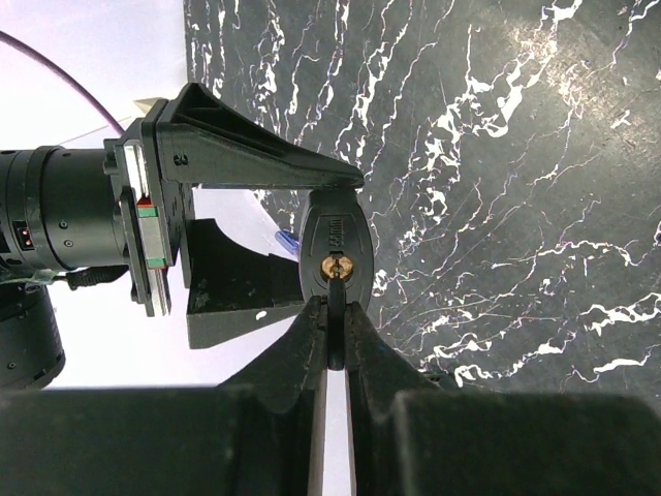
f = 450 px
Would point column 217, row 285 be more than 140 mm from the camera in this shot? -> yes
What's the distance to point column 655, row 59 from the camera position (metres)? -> 0.261
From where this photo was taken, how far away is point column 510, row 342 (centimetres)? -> 48.6
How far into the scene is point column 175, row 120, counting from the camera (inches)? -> 6.8
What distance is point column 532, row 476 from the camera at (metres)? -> 0.029
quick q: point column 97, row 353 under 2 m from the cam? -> yes
